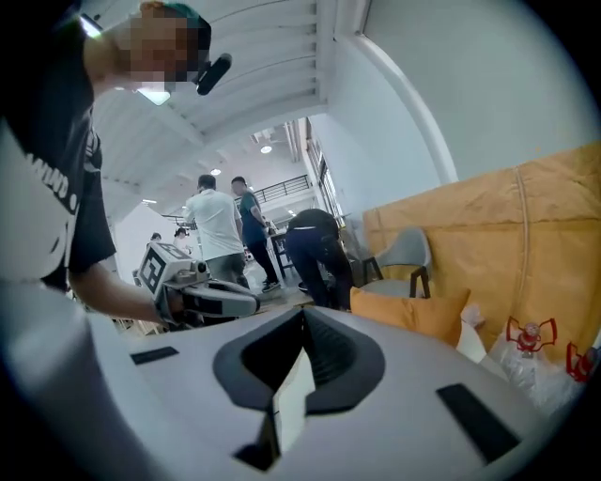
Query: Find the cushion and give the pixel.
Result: column 413, row 311
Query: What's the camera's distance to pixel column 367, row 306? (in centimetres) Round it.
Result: The depth is 43 cm.
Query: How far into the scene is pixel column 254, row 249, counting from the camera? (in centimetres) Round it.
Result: The depth is 209 cm.
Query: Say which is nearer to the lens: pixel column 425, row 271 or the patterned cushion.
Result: I can't see the patterned cushion here.
